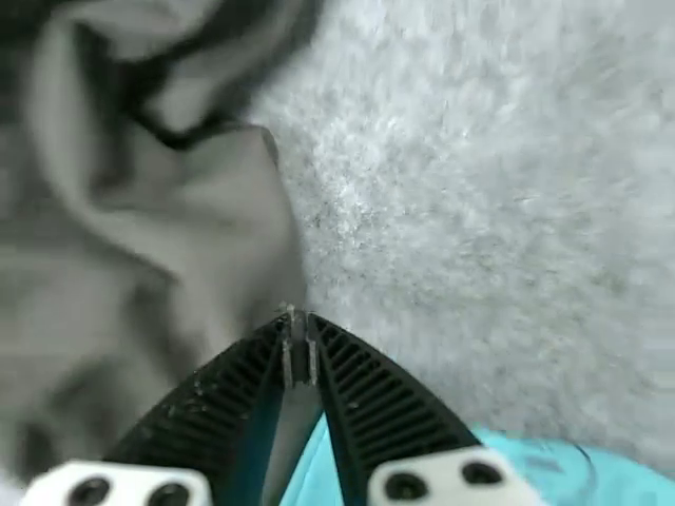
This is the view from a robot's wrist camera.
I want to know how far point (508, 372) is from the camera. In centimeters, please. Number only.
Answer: 17.4
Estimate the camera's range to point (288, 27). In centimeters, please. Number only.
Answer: 14.9
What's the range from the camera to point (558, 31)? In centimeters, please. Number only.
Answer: 15.1
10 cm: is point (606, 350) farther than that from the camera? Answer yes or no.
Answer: Yes.
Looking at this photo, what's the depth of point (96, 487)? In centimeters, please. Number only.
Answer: 7.3
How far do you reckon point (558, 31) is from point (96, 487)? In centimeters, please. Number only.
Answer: 16.9
